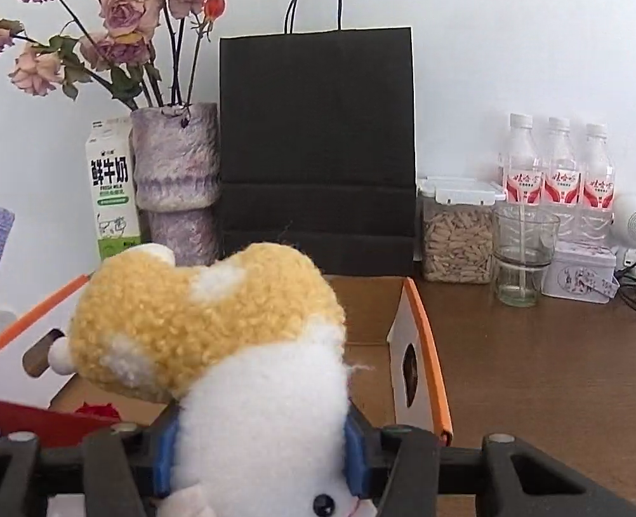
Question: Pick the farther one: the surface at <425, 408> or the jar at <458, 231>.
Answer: The farther one is the jar at <458, 231>.

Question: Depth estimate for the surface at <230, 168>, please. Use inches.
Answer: I'd estimate 24.0 in.

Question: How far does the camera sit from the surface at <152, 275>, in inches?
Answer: The surface at <152, 275> sits about 5.8 in away.

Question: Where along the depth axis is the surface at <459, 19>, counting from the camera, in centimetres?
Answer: Roughly 59.9 cm from the viewpoint.

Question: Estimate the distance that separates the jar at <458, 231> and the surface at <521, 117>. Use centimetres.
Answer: About 19.2 cm apart.

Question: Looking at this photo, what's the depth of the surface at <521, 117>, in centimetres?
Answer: Estimated at 59.4 cm.

